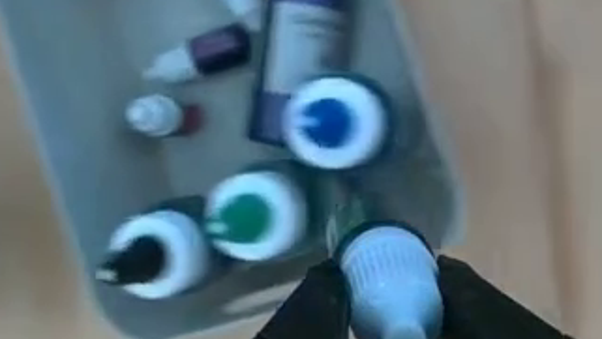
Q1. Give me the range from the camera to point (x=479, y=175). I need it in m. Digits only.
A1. 0.26

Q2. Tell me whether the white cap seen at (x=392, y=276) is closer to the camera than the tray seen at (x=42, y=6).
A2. Yes

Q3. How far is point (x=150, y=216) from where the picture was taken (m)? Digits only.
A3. 0.20

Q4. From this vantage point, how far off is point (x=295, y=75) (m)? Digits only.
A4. 0.25

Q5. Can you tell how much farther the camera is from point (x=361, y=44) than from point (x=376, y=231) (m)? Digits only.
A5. 0.17

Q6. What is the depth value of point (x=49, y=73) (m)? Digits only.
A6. 0.24

